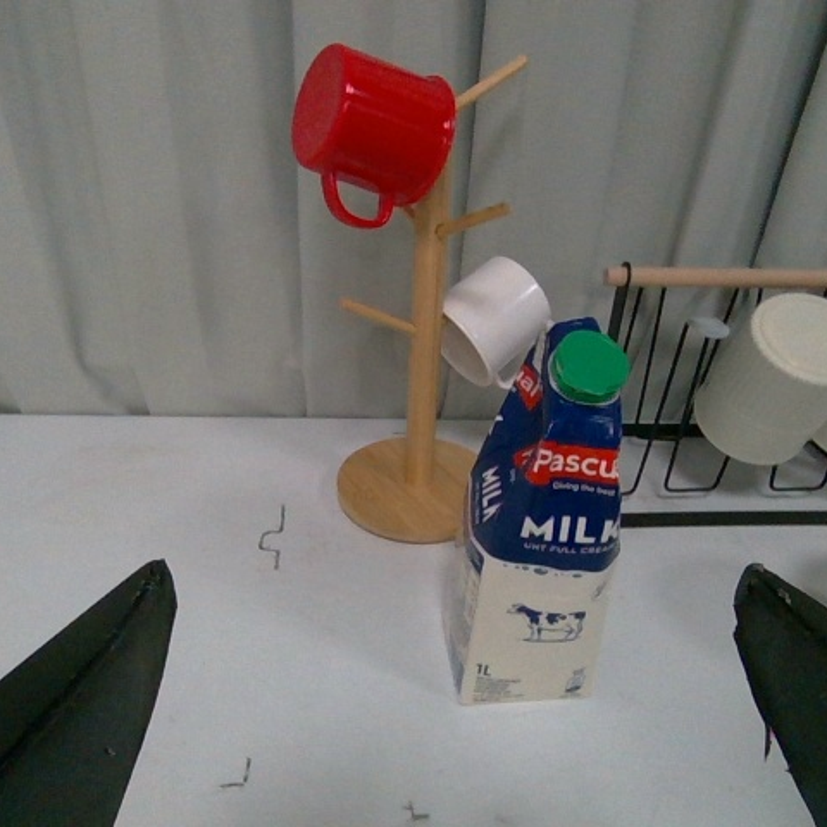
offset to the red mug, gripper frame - Left by 0.5 inches / up by 0.9 inches / forward by 12.2 inches
